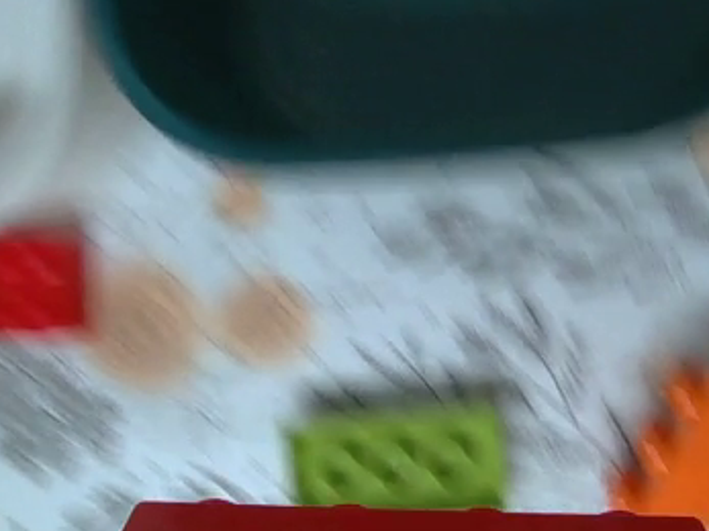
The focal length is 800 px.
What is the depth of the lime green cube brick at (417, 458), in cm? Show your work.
Actual size ≈ 6.2 cm
Edge pixels: (293, 463), (504, 455)
Apparent size = √((504 − 293)² + (463 − 455)²) = 211 px
Distance from the camera = focal length × actual size / apparent size = 800 × 6.2 / 211 = 23.5 cm
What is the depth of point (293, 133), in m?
0.232
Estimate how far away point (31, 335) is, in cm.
26.3
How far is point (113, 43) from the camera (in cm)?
17.5
